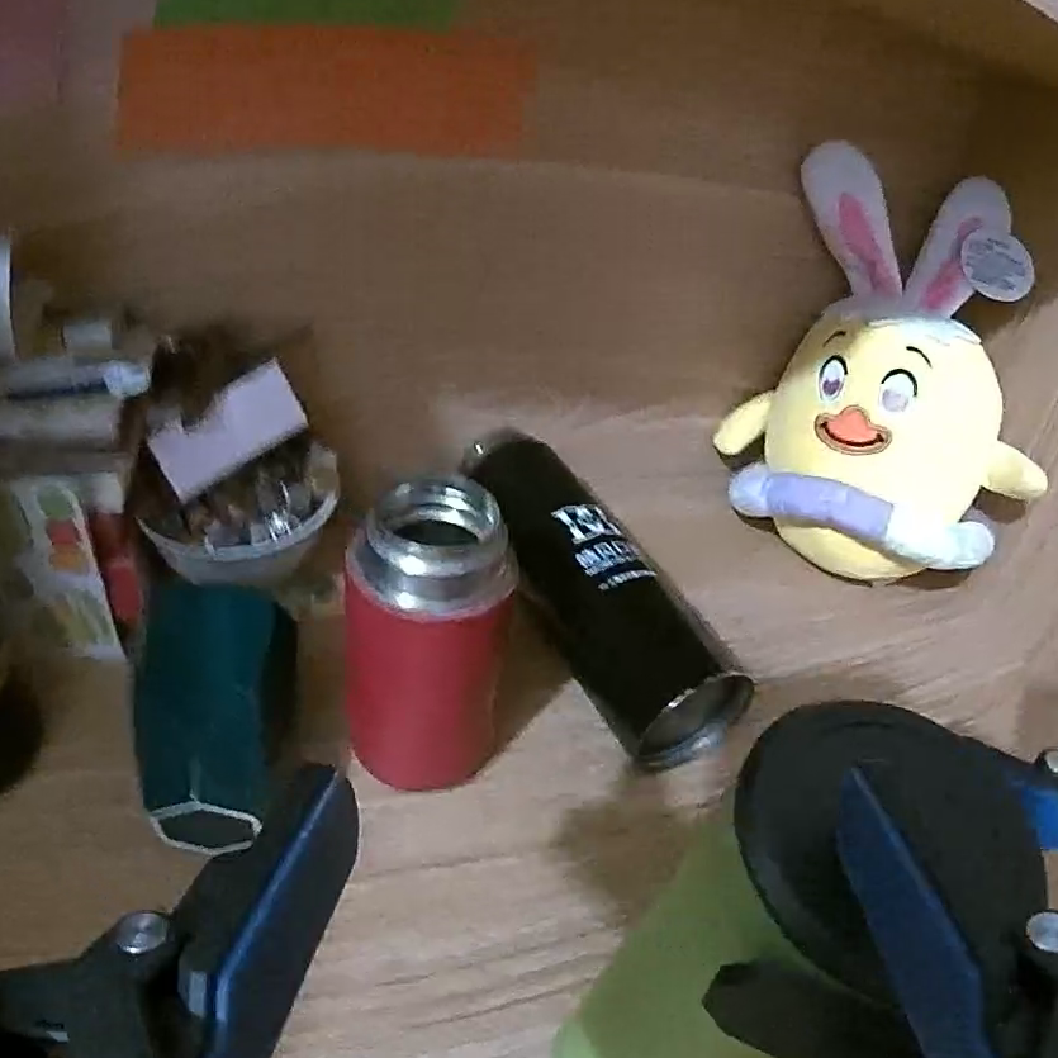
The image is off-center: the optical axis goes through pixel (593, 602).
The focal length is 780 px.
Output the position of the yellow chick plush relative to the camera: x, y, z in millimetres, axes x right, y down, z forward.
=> (170, -65, 431)
